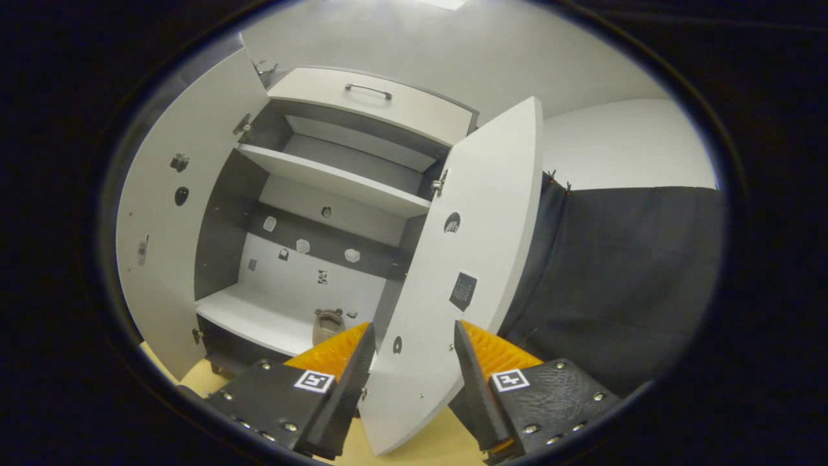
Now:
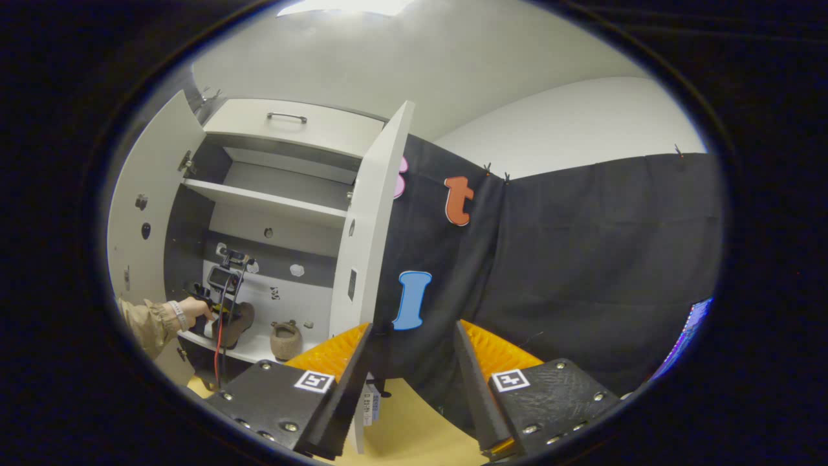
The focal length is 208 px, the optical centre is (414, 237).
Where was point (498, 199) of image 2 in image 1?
[558, 209]
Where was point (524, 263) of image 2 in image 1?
[575, 278]
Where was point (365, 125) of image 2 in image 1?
[452, 112]
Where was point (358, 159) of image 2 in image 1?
[447, 147]
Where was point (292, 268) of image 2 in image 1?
[347, 252]
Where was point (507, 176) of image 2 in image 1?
[569, 186]
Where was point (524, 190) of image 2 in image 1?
[584, 203]
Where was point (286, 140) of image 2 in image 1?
[369, 115]
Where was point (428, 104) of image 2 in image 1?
[491, 101]
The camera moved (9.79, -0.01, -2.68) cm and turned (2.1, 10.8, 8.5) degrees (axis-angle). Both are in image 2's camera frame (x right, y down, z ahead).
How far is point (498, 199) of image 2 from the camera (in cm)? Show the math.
In image 1: (558, 209)
Lens distortion: too large to triangulate
Depth ≈ 112.6 cm
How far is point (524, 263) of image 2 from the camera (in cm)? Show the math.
In image 1: (575, 278)
Lens distortion: too large to triangulate
Depth ≈ 89.7 cm
